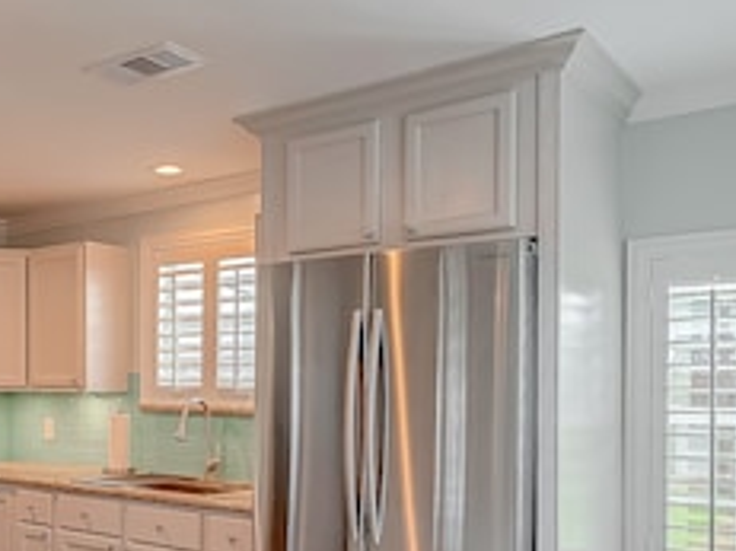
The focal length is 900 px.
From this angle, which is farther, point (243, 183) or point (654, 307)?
point (243, 183)

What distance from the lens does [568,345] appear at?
116 inches

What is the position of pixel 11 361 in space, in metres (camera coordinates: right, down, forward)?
(-2.04, 0.49, 4.80)

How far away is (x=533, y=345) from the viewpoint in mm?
2894

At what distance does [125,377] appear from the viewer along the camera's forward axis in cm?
476

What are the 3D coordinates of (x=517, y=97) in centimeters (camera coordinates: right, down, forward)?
(43, -53, 298)

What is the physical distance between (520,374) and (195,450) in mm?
2255

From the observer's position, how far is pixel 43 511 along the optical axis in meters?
4.16

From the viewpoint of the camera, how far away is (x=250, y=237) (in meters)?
4.16

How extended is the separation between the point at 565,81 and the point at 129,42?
52.1 inches

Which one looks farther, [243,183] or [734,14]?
[243,183]

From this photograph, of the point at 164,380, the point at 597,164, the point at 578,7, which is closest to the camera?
the point at 578,7

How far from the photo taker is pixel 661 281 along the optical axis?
3452 mm

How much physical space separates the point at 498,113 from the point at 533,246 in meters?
0.44

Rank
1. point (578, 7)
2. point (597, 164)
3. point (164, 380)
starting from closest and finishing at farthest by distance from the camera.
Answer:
point (578, 7) < point (597, 164) < point (164, 380)

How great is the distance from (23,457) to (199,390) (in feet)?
5.69

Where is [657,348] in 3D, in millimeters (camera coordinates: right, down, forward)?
(991, 286, 3421)

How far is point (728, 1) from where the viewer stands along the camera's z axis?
9.04ft

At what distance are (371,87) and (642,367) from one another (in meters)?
1.39

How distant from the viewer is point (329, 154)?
3287mm

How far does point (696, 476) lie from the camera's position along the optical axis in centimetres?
331

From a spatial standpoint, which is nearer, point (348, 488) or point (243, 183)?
point (348, 488)

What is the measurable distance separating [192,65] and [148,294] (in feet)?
6.30
